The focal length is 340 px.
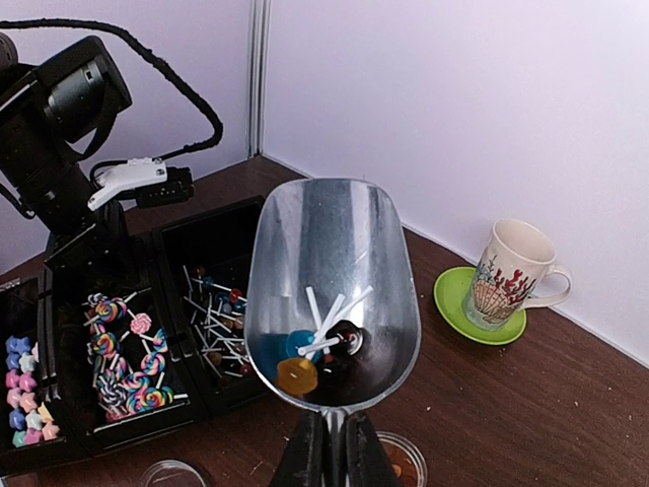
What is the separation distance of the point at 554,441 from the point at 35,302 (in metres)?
0.61

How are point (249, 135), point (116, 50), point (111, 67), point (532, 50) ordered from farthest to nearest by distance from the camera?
point (249, 135)
point (116, 50)
point (532, 50)
point (111, 67)

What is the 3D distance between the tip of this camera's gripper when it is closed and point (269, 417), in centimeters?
26.8

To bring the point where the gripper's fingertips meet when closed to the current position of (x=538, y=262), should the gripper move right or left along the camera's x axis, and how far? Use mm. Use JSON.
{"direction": "right", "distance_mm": 239}

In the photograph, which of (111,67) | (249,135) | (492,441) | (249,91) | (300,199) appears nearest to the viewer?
(300,199)

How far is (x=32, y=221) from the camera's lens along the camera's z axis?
433 mm

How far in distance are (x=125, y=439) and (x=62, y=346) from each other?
0.325ft

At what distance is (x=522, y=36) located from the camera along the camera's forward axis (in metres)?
0.38

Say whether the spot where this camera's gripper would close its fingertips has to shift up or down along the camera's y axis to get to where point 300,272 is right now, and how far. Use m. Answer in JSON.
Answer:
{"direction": "up", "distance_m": 0.041}

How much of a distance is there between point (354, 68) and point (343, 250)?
0.54m

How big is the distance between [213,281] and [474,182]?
0.42 m

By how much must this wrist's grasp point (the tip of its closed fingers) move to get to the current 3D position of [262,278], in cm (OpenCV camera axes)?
(-2.6, -4.1, 3.3)

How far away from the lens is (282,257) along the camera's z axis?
141 mm

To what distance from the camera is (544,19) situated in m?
0.34

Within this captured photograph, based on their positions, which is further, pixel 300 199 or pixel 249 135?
pixel 249 135

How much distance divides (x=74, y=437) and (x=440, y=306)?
1.472 ft

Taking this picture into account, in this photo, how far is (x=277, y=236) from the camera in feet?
0.46

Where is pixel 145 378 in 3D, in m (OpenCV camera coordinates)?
(-0.173, 0.130, 0.275)

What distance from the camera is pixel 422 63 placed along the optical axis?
0.49m

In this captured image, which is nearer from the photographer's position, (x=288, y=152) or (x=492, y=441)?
(x=492, y=441)

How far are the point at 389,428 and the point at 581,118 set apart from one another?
0.47m

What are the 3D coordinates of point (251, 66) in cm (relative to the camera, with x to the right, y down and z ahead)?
(-17.7, -39.9, 70.5)

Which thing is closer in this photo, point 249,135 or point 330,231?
point 330,231

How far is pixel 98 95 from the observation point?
192 mm

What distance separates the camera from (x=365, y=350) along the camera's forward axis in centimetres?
12.5

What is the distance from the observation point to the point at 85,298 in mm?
304

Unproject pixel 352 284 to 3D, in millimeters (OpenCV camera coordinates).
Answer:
(10, 18, 144)
